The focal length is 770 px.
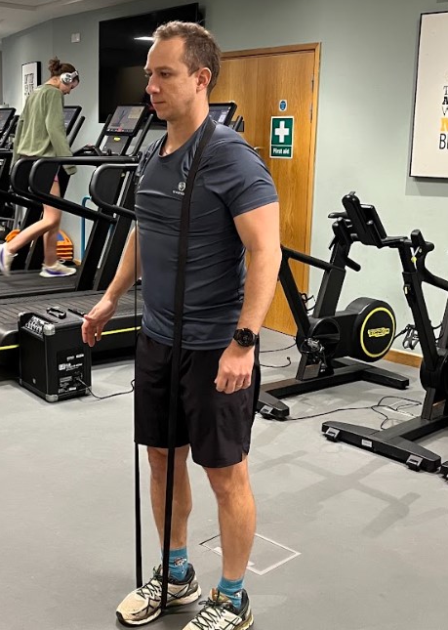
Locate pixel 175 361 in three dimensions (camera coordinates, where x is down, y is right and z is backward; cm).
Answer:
(13, -14, -221)

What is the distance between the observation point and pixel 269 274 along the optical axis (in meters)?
2.08

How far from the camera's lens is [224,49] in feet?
23.3

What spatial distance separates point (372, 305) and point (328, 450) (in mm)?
1319

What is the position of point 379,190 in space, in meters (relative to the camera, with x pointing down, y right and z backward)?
(-0.97, 1.21, -5.98)

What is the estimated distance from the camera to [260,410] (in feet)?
15.2

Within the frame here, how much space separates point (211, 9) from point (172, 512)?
585cm

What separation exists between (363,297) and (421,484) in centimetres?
216

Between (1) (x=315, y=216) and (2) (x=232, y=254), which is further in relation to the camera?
(1) (x=315, y=216)

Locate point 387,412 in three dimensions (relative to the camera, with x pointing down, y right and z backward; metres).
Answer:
(0.60, 1.02, -4.76)

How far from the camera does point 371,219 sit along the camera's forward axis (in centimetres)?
440

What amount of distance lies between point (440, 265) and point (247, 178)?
3890 mm

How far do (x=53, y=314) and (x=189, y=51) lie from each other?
3.07 m

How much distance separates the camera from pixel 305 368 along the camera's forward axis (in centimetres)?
508

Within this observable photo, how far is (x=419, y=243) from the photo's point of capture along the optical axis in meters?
4.14

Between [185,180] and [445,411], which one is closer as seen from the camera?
[185,180]

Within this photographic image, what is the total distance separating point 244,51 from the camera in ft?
22.4

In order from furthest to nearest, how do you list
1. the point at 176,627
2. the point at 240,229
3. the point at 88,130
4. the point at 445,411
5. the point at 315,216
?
the point at 88,130 → the point at 315,216 → the point at 445,411 → the point at 176,627 → the point at 240,229

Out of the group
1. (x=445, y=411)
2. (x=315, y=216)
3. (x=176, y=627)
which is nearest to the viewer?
(x=176, y=627)

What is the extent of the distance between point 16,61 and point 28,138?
228 inches

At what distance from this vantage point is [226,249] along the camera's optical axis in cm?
217

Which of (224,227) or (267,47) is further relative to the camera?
(267,47)

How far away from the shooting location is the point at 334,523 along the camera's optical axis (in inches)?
130
